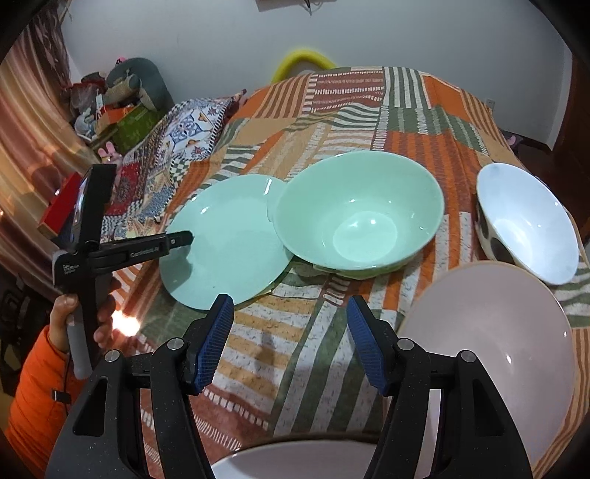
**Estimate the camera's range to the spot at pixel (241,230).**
10.3 in.

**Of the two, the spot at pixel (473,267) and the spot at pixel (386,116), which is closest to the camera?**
The spot at pixel (473,267).

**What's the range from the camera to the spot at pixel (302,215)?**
8.3 in.

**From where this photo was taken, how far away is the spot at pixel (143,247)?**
7.0 in.

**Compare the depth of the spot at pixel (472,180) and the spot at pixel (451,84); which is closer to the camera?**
The spot at pixel (472,180).

